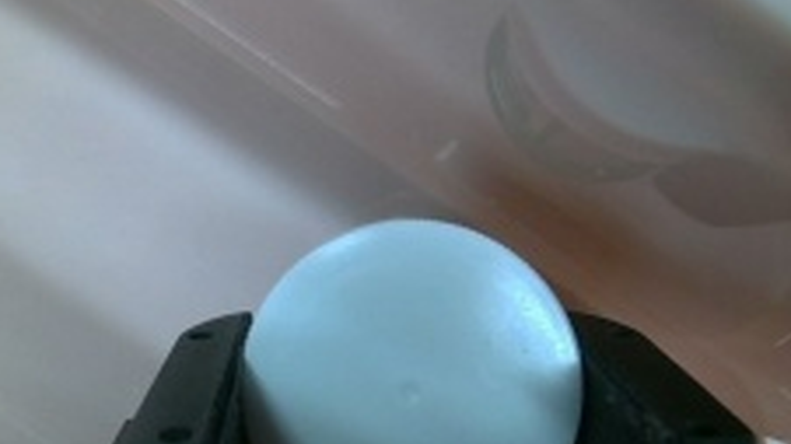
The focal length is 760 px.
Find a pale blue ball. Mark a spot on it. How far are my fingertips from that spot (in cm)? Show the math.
Where the fingertips would meet: at (395, 372), depth ≈ 11.2 cm
Pale blue ball: at (411, 386), depth ≈ 8.3 cm
Ahead = object depth − fingertip depth = 8.3 − 11.2 = -2.9 cm
Right of the fingertips ≈ 0.0 cm
Down from the fingertips ≈ 0.0 cm
Straight-line distance = √(ahead² + right² + down²) = √((-2.9)² + 0.0² + 0.0²) = 2.9 cm
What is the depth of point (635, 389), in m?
0.08
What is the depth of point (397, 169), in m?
0.16
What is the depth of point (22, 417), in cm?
17.1
